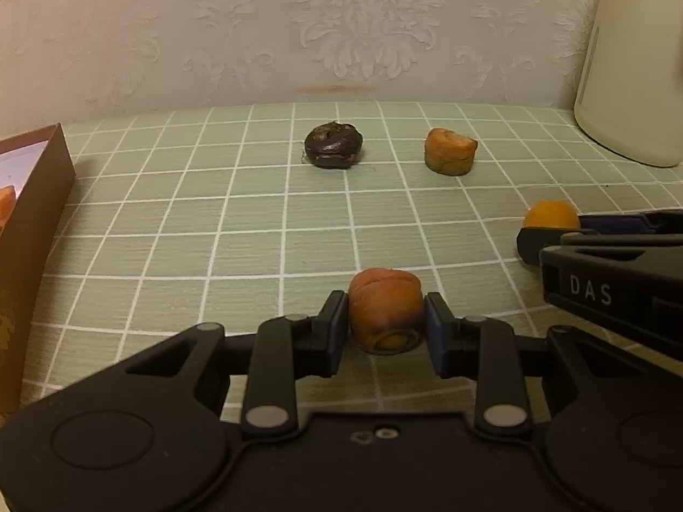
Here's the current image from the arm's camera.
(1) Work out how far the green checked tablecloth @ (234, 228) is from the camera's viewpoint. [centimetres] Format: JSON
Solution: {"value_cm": 21.6}
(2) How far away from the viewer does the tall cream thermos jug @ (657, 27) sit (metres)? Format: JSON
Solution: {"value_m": 0.259}
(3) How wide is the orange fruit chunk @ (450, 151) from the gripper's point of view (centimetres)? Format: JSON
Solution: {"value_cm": 3.6}
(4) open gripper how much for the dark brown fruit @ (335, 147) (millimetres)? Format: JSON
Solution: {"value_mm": 40}
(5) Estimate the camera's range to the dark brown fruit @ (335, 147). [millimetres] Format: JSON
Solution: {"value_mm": 266}
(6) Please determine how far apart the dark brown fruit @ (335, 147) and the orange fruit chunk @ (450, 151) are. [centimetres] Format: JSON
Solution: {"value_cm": 7.6}
